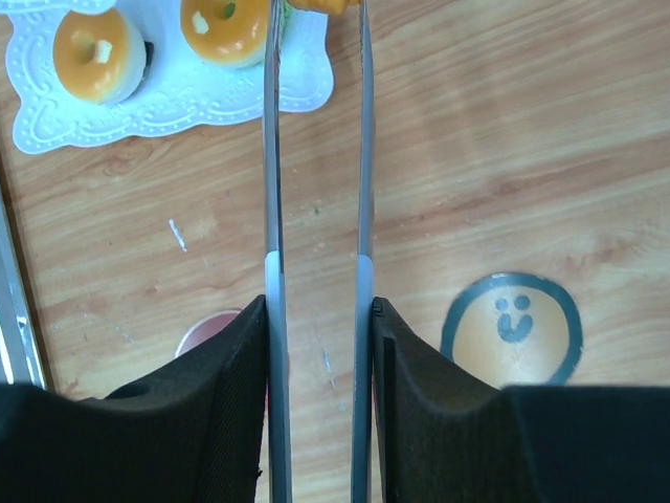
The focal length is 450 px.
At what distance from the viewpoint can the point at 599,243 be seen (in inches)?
10.52

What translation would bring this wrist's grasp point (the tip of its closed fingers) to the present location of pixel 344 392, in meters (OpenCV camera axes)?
(0.010, 0.078, 0.160)

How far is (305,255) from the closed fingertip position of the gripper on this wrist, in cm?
16.4

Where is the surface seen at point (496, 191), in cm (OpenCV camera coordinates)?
(10.2, -3.8, 28.0)

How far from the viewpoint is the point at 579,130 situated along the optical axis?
10.52 inches

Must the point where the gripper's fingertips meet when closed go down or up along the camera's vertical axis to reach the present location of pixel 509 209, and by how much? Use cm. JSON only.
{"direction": "up", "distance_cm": 4.5}

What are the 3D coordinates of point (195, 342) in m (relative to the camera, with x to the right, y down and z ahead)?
(-0.103, 0.067, 0.335)

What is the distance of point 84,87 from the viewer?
30.9 centimetres

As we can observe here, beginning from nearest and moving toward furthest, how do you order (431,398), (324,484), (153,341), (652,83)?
(431,398) → (652,83) → (324,484) → (153,341)

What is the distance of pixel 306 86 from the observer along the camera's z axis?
0.289 metres

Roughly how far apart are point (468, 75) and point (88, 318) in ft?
1.087

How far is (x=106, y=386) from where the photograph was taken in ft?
1.165

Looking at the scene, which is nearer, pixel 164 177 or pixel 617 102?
pixel 617 102

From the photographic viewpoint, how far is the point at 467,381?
8.0 centimetres

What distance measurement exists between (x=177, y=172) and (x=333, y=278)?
0.459 feet

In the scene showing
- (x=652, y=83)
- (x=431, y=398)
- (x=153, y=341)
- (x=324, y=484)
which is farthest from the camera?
(x=153, y=341)

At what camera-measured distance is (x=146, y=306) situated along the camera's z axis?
1.126 feet

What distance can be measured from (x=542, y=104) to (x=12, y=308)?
428 millimetres

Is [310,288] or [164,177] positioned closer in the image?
[310,288]

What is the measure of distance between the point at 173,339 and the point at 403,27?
0.272 meters

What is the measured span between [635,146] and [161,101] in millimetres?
312

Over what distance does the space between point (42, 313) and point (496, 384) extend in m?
0.351

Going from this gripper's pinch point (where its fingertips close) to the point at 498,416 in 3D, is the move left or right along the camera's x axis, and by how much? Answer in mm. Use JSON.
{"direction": "right", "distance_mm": 18}

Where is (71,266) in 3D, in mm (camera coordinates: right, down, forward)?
(-208, 12, 358)

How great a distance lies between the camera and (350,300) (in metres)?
0.305

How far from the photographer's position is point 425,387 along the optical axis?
0.076 m

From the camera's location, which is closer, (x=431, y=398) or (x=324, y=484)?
(x=431, y=398)
